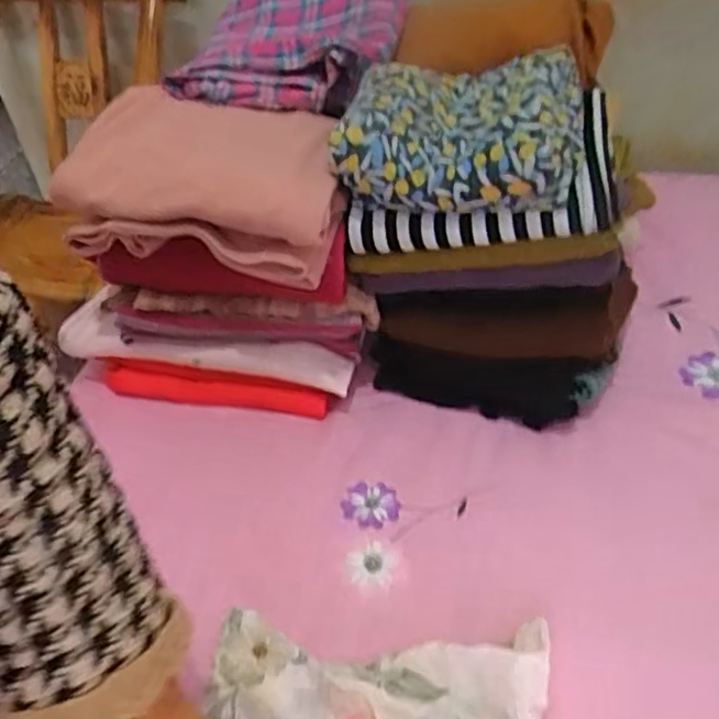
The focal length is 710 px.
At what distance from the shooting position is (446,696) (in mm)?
446

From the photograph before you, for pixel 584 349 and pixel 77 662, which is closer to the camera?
pixel 77 662

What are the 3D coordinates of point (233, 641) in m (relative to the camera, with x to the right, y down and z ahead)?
(-0.079, 0.177, 0.445)

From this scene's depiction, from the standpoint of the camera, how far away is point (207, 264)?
21.70 inches

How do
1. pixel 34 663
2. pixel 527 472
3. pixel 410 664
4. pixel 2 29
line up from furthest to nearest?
pixel 2 29 → pixel 527 472 → pixel 410 664 → pixel 34 663

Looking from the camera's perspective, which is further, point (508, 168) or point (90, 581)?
point (508, 168)

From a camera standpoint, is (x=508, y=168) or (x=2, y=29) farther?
(x=2, y=29)

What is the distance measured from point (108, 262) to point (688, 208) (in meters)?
0.617

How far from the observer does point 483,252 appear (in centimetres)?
53.9

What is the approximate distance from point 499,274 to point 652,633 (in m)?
0.274

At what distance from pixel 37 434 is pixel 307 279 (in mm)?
272

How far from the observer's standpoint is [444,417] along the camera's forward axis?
0.633 m

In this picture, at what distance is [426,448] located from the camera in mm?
605

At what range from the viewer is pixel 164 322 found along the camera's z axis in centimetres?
60.8

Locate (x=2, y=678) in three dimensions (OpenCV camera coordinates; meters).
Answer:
(-0.157, 0.141, 0.312)

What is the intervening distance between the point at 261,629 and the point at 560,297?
0.330 metres

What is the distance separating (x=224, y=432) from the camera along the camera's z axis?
632 mm

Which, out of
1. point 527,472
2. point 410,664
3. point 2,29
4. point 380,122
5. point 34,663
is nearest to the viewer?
point 34,663

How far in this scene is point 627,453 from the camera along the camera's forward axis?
0.571 meters

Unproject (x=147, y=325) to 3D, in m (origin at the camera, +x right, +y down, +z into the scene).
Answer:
(-0.183, -0.029, 0.614)

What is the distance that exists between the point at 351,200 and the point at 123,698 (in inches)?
14.63

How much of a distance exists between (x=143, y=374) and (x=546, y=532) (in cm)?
38.3

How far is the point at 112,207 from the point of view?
0.535m
